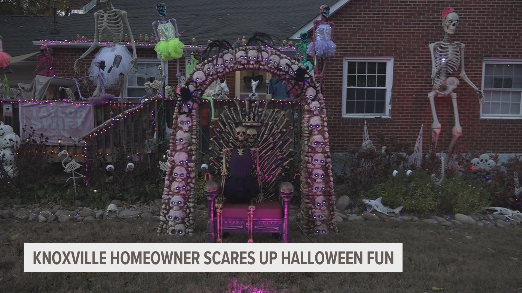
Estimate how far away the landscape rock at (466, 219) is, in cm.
622.3
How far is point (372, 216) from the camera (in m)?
6.352
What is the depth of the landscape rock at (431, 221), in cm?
616.8
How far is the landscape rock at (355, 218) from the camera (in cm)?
635.2
